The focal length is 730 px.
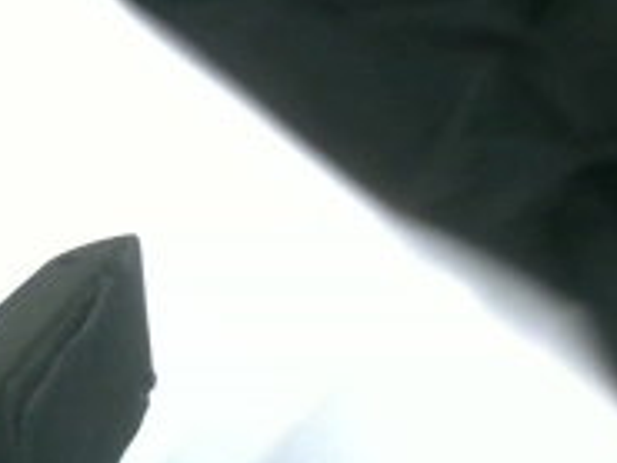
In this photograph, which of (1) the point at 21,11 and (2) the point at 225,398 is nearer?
(2) the point at 225,398

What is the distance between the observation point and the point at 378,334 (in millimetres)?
189

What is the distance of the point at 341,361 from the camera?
0.598 ft

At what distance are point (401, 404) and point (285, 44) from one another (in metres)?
0.136

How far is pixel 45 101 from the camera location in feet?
0.737

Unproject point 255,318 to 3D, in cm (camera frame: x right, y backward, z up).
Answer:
(-1.3, -18.7, -2.2)

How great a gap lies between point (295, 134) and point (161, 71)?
0.165 feet

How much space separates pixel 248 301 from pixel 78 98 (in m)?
0.090

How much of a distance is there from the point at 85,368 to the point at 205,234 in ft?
0.401

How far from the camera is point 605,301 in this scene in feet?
0.679

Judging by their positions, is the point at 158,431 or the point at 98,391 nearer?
the point at 98,391

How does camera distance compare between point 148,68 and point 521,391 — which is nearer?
point 521,391

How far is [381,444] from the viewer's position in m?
0.170

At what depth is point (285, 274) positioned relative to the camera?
197mm

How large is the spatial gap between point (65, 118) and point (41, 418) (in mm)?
166

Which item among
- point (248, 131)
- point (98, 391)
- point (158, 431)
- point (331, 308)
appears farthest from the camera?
point (248, 131)

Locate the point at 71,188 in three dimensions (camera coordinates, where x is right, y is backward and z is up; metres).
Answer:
(-0.066, -0.204, 0.012)

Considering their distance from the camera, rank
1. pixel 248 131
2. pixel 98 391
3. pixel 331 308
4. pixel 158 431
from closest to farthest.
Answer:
1. pixel 98 391
2. pixel 158 431
3. pixel 331 308
4. pixel 248 131

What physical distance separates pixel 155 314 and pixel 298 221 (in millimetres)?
50

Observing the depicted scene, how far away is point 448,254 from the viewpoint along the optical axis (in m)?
0.210

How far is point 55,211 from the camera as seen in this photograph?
19.9 cm

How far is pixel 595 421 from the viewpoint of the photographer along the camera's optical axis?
0.182 metres

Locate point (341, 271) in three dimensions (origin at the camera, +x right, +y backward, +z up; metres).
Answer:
(0.009, -0.200, -0.011)
